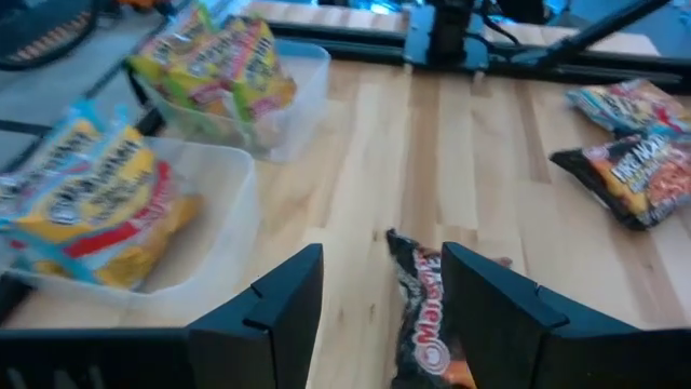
If the hand keeps moving straight where it points, how far until the fingertips are level with the packet at pixel (634, 169)? -> 9.9in
sideways offset the packet at pixel (634, 169) vs gripper -> 11.2in right
